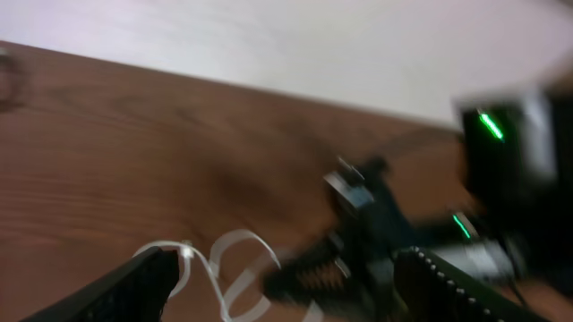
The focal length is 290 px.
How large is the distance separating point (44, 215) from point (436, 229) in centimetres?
45.7

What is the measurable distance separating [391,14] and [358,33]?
0.222ft

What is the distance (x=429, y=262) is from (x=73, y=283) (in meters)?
0.421

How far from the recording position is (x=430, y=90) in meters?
0.746

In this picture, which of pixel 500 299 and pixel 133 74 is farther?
pixel 133 74

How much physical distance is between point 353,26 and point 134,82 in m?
0.429

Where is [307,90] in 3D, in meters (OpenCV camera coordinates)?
(0.044, -0.166, 0.686)

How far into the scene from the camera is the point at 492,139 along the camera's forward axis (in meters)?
0.164

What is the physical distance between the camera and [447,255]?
17.0 cm

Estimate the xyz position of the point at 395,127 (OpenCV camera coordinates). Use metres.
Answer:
(0.284, -0.091, 0.776)

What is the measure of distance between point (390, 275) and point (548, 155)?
4.13 inches

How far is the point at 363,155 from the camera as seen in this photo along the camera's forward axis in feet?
2.197

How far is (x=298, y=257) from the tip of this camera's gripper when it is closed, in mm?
121

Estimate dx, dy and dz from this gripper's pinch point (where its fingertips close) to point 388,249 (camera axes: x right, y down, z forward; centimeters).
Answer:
(5.6, 1.5, 6.5)

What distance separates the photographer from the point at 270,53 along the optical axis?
1.915 feet

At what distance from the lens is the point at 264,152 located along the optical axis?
0.568 m

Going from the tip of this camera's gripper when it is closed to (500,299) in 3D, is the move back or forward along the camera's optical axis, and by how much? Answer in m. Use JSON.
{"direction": "back", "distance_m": 0.032}

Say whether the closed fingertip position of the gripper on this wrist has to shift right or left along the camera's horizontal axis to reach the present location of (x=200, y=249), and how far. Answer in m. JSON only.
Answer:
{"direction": "left", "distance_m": 0.130}

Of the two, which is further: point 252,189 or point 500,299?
point 252,189

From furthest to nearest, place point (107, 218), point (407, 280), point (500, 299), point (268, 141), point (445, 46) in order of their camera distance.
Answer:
point (445, 46) → point (268, 141) → point (107, 218) → point (407, 280) → point (500, 299)

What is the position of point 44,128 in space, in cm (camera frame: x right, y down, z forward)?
(-37.0, -5.0, 43.6)

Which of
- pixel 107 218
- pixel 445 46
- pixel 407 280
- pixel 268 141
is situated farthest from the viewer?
pixel 445 46

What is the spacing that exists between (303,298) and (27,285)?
34.9 centimetres

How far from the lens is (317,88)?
682mm

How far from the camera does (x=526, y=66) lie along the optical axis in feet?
2.364

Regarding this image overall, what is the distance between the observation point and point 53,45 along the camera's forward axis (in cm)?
50.6
